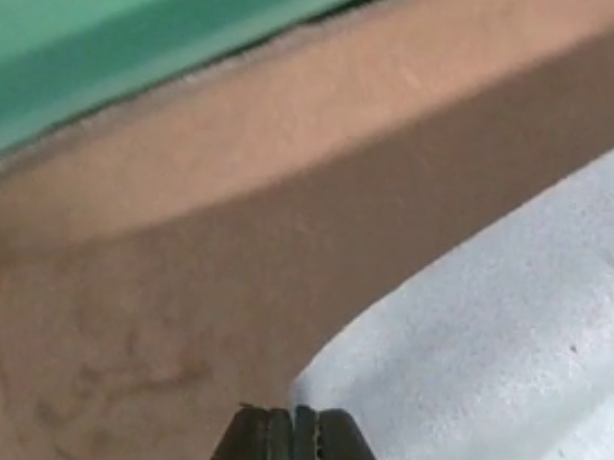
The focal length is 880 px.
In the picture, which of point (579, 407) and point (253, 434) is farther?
point (579, 407)

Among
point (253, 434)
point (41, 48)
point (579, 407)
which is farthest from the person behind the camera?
point (579, 407)

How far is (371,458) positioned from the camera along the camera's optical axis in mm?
80

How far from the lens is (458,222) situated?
0.459ft

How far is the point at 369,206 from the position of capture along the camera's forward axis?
0.135 m

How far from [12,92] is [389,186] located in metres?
0.057

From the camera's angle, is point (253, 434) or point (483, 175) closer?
point (253, 434)

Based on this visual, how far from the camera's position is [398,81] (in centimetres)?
13.6

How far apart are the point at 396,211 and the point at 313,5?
0.037 metres

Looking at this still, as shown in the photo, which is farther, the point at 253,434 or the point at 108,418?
the point at 108,418

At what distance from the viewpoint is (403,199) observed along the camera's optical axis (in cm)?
13.7

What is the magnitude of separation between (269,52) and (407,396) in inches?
2.08

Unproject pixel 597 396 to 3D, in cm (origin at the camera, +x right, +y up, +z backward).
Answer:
(4.5, -2.6, -14.0)

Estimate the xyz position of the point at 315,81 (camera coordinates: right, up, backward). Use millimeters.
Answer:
(1, 23, -131)

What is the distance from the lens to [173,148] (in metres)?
0.124

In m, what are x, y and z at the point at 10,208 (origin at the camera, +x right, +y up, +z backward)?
(-0.040, 0.003, -0.117)

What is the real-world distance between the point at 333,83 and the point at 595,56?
0.159 feet

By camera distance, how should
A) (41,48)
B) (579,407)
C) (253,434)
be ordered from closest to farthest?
(253,434)
(41,48)
(579,407)

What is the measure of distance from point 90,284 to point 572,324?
2.70 inches

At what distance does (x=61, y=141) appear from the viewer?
0.390 ft

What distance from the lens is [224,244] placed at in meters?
0.127

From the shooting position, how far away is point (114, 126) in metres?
0.121

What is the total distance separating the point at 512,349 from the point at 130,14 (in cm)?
7.1
